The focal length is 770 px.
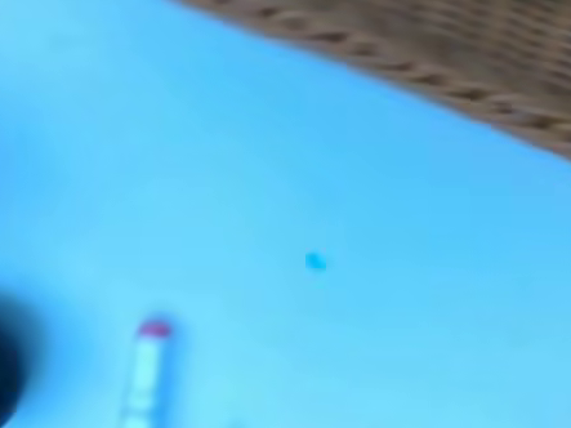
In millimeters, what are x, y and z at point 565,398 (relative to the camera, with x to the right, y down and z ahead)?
(127, 84, 359)

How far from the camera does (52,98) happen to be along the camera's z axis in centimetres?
34.4

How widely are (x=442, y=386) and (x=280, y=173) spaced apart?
0.398 feet

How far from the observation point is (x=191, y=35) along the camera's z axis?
0.347m

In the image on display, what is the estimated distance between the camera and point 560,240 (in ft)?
1.174

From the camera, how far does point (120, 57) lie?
0.345 m

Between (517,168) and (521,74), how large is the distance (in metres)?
0.054

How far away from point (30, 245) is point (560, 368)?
0.804ft

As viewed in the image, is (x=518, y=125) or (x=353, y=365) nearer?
(x=518, y=125)

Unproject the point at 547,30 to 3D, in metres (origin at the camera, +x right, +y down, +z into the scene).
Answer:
(0.106, -0.074, 0.320)

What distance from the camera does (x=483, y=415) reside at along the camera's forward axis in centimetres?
35.7

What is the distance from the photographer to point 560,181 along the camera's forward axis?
0.357 m

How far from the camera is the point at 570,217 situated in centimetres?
35.8

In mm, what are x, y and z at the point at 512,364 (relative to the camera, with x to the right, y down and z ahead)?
(103, 68, 358)

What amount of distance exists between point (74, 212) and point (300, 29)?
5.44 inches

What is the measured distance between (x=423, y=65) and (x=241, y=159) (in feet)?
0.342

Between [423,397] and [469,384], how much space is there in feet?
0.072

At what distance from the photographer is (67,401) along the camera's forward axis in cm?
34.7

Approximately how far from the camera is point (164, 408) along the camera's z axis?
0.348 m
